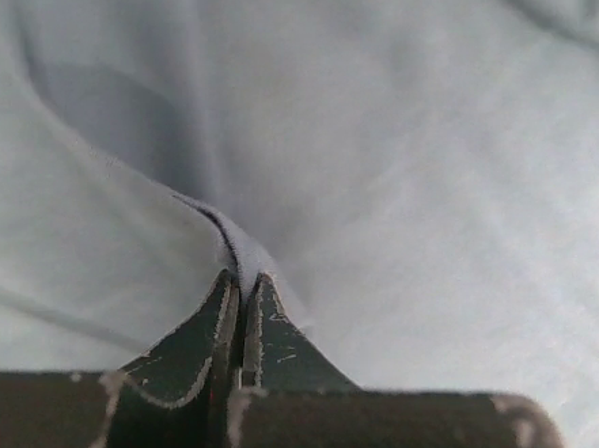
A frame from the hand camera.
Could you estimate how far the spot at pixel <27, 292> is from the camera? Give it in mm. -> Roughly 171 millimeters.
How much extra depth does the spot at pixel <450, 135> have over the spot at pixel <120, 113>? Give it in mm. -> Roughly 47 millimeters.
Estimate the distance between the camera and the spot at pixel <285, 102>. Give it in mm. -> Roughly 174 millimeters.
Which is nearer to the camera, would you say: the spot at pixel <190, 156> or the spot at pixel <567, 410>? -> The spot at pixel <190, 156>.
